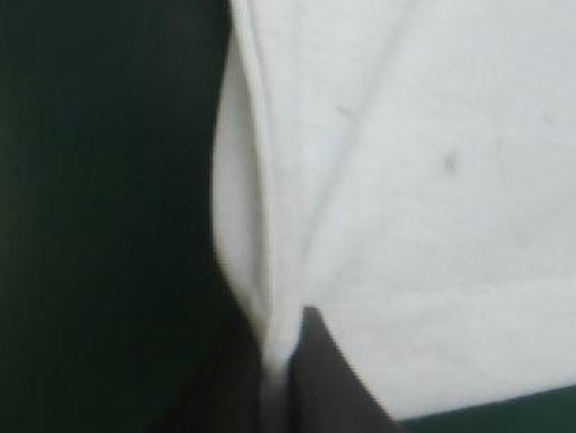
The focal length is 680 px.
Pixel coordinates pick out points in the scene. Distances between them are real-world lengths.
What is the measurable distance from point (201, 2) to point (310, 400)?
0.106 metres

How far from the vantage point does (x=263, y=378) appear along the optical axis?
101mm

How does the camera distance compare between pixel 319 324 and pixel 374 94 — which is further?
pixel 374 94

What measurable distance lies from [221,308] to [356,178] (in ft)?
0.152

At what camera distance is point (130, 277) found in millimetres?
166

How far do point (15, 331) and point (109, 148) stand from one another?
0.049 meters

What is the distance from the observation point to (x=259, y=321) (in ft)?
0.358

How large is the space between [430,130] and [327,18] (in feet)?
0.121

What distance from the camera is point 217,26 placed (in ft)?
0.525

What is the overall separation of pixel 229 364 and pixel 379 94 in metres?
0.088

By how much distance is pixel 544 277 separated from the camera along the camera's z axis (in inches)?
7.03

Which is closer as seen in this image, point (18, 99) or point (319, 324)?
point (319, 324)

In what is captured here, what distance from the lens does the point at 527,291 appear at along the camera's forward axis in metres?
0.177

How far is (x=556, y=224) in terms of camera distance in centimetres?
17.7

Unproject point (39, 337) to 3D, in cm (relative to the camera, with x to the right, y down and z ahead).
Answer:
(-6.0, 2.9, 16.6)

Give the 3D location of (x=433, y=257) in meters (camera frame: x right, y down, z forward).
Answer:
(0.035, 0.010, 0.168)

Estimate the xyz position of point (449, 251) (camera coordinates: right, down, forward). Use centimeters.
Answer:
(4.0, 0.9, 16.9)

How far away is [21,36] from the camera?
0.526ft

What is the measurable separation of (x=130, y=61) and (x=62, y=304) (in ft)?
0.200

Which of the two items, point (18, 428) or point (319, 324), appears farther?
point (18, 428)

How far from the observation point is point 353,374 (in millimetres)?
94
